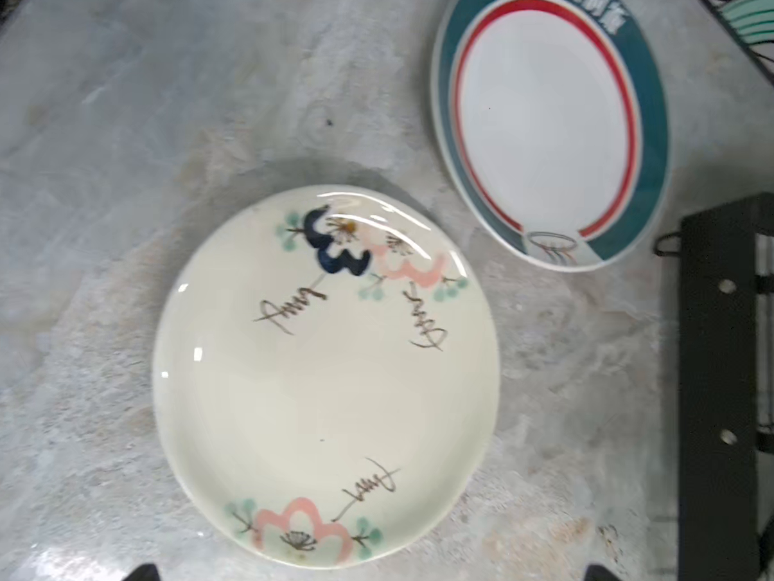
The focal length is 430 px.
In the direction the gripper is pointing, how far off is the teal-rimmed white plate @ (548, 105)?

290 mm

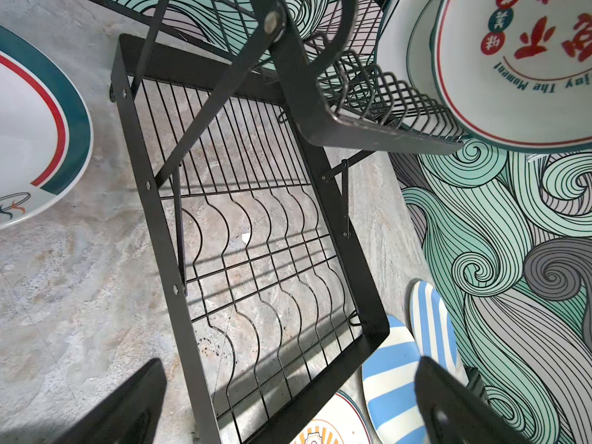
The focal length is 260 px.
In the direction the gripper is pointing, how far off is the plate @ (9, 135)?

173 mm

